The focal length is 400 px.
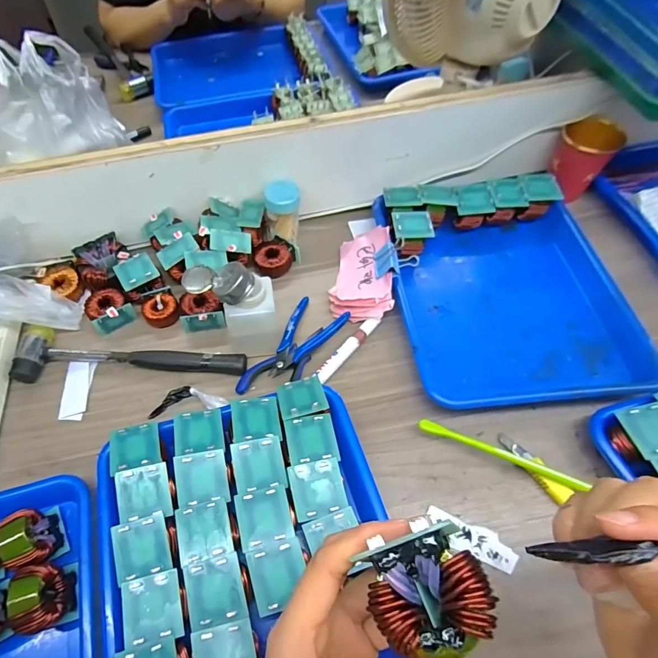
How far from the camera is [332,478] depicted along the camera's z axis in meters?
0.338

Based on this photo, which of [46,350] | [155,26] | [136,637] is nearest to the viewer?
[136,637]

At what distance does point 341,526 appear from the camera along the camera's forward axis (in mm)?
316

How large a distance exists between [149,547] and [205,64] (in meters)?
0.954

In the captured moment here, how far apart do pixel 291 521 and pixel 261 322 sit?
19.5cm

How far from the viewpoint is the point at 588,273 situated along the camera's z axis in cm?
54.9

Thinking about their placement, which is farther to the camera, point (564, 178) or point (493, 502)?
point (564, 178)

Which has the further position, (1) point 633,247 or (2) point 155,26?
(2) point 155,26

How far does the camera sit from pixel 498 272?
569mm

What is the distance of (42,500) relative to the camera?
0.335 meters

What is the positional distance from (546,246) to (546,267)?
0.036m

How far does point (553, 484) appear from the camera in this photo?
390 millimetres

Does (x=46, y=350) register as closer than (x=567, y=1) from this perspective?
Yes

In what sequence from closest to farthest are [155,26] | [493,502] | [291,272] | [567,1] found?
[493,502] < [291,272] < [567,1] < [155,26]

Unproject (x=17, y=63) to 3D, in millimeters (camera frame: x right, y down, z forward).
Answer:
(-401, -338, 502)

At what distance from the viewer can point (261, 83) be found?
86.3 cm

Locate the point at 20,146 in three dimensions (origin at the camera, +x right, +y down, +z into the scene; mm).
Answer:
(-386, -226, 478)

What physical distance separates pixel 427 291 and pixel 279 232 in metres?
0.208

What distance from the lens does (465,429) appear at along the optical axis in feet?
1.407

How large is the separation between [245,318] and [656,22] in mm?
536

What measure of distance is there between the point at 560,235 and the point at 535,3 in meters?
0.263

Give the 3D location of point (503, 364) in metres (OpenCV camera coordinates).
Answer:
(0.192, 0.044, 0.479)

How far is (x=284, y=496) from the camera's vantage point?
329 mm
